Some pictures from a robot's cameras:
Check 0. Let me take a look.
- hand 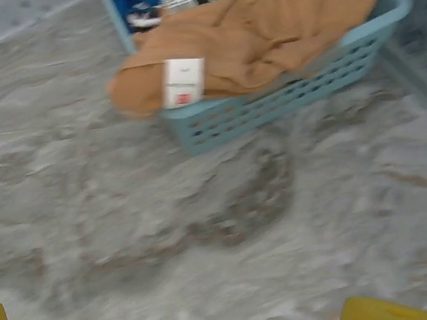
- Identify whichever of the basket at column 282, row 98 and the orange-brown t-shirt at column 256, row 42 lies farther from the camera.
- The basket lies farther out.
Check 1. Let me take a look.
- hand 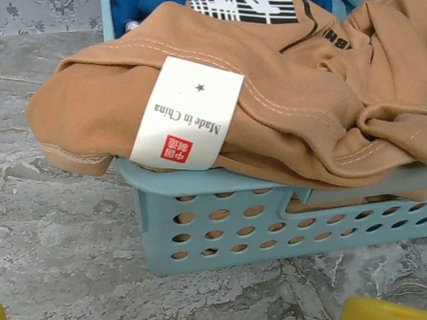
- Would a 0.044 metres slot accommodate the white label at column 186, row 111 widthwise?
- yes
